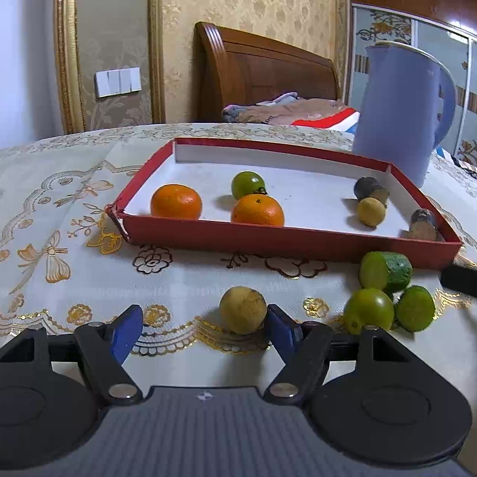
### In a photo editor, should I drag the green fruit at (368, 305) right or left to bring it horizontally closer to the brownish-yellow fruit at (242, 307)?
left

### Would turning the camera right swing it toward or away from the cream embroidered cloth at (15, 244)?
away from

